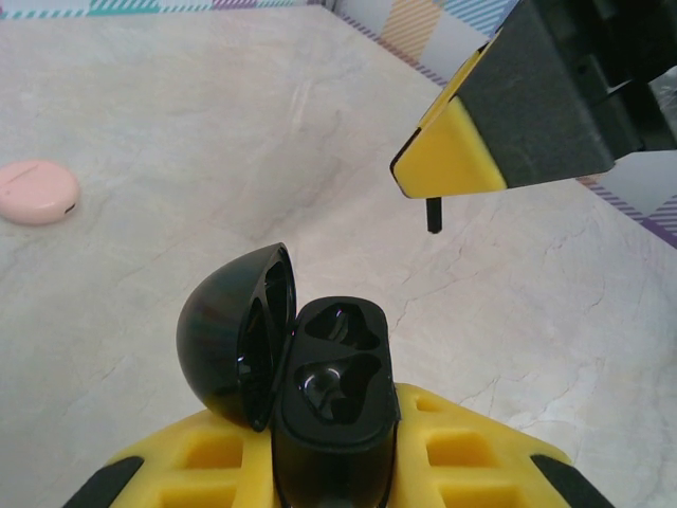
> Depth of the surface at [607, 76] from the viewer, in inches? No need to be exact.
The surface at [607, 76] sits about 5 inches away.
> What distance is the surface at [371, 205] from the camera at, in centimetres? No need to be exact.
It's 39 centimetres away.
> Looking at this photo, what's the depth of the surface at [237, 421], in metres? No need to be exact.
Its depth is about 0.06 metres.
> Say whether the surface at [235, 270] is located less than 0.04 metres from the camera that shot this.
No.
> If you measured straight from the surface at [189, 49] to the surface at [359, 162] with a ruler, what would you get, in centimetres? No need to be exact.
I'd say 24 centimetres.
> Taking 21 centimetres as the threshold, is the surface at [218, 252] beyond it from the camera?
Yes.
